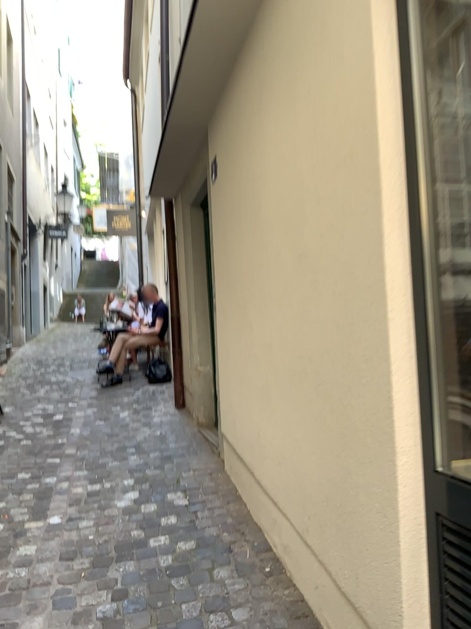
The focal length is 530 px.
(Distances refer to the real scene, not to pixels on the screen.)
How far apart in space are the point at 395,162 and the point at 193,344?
12.1 feet

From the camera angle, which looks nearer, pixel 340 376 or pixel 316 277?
pixel 340 376

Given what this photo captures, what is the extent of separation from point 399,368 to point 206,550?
1.63 m

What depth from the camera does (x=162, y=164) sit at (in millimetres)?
4602

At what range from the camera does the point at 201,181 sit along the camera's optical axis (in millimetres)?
4426

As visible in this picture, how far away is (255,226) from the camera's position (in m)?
2.63

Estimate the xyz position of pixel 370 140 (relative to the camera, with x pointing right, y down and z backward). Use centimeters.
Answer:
(37, -47, -144)

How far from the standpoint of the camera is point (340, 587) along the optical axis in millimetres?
1744

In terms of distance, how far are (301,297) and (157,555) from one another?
4.77 feet

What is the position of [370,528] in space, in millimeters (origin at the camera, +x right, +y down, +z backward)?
(387, 622, -1518)

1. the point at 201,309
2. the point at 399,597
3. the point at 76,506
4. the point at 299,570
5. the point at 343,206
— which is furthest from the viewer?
the point at 201,309

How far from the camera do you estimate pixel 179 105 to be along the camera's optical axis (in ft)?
11.5

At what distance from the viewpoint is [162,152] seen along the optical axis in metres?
4.32

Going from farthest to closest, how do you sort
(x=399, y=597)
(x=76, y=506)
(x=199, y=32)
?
1. (x=76, y=506)
2. (x=199, y=32)
3. (x=399, y=597)

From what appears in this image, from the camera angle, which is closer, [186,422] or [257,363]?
[257,363]

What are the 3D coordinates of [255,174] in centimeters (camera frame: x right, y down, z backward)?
(9, -68, -260)

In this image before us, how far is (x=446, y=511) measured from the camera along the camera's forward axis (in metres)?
1.28

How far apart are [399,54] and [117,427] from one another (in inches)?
161

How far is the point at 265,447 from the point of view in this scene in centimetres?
261

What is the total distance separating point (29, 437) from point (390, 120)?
4097 millimetres

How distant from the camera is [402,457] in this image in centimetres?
136

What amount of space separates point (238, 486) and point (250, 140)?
1.98 m

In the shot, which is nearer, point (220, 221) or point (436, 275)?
point (436, 275)
